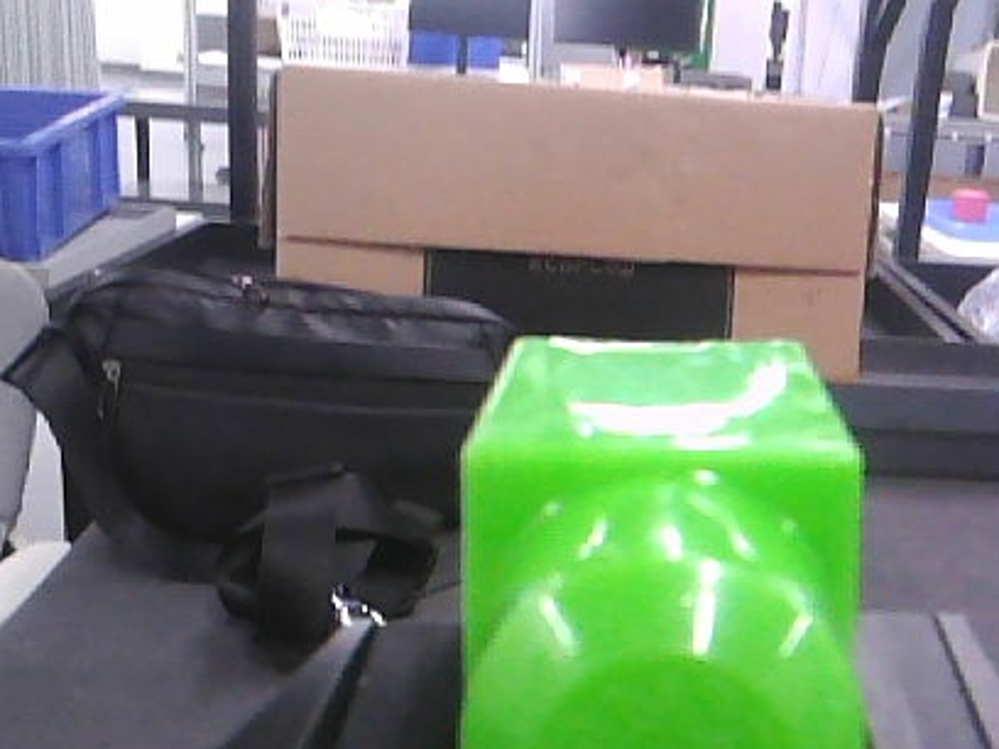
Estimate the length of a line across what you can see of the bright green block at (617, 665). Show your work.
True size ≈ 2.7 cm
Edges: (463, 665), (853, 665)
Apparent size = 853 - 463 = 390 px
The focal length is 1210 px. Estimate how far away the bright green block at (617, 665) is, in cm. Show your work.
Depth = focal length × true size / apparent size = 1210 × 2.7 / 390 = 8.4 cm
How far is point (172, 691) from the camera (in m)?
0.631
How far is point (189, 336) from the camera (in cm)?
76.8
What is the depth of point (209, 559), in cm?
76.6
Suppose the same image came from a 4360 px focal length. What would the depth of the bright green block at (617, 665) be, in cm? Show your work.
Depth = focal length × true size / apparent size = 4360 × 2.7 / 390 = 30.2 cm
